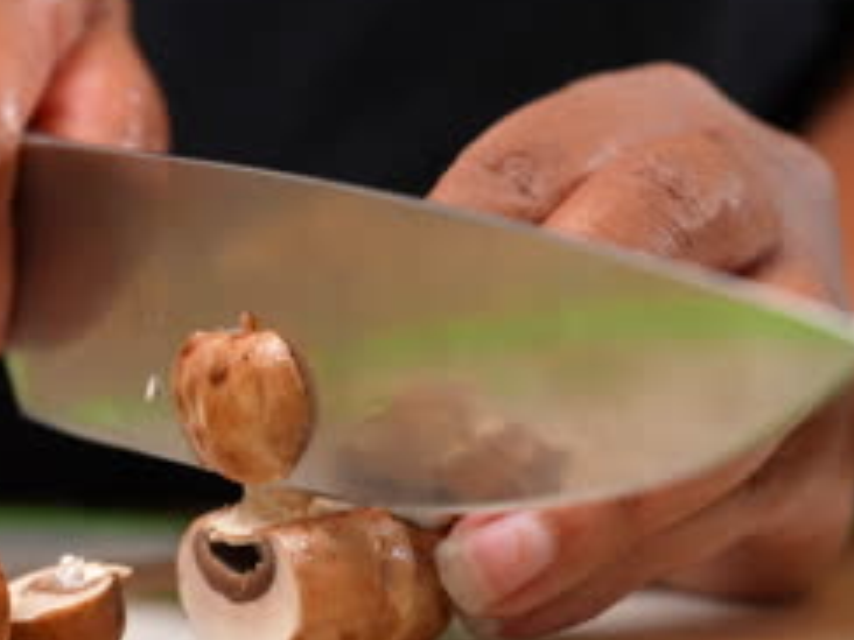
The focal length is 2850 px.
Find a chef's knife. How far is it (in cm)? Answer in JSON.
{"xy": [400, 333], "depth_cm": 59.7}
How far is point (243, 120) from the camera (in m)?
0.881
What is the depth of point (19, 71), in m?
0.669
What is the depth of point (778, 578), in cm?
69.9
